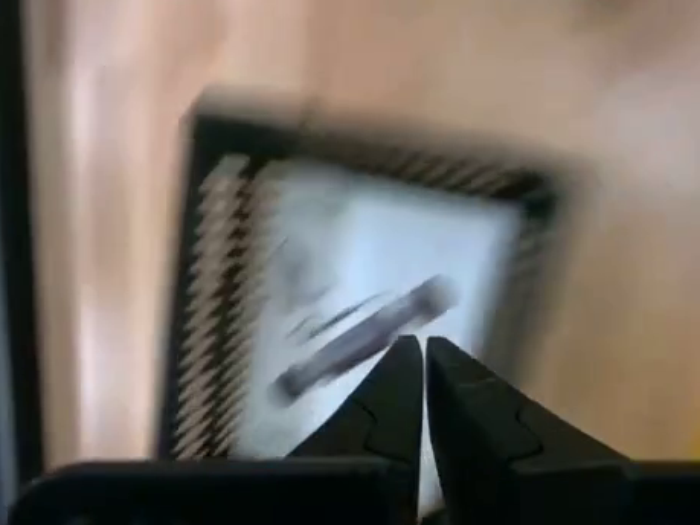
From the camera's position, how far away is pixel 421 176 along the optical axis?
0.706ft

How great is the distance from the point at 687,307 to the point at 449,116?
125 millimetres

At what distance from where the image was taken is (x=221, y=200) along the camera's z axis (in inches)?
10.08

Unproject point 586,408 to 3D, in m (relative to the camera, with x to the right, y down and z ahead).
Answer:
(0.105, 0.065, 0.212)

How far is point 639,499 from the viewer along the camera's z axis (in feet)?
0.110

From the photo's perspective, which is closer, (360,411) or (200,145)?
(360,411)

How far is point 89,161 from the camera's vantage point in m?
0.283

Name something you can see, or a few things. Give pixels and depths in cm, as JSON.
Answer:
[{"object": "basket", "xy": [214, 299], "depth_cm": 26.8}]

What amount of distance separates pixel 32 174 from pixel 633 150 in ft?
1.005

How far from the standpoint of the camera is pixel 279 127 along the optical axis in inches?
9.41

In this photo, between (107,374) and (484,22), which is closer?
(484,22)

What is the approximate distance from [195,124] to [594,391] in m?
0.227

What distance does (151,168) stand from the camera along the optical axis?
0.265m

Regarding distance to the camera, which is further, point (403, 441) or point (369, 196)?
point (369, 196)

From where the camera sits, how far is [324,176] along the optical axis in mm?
234

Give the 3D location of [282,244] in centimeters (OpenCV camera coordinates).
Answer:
(-3.3, -0.9, 24.9)

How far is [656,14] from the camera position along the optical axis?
17.6 cm

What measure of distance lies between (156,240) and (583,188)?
214mm
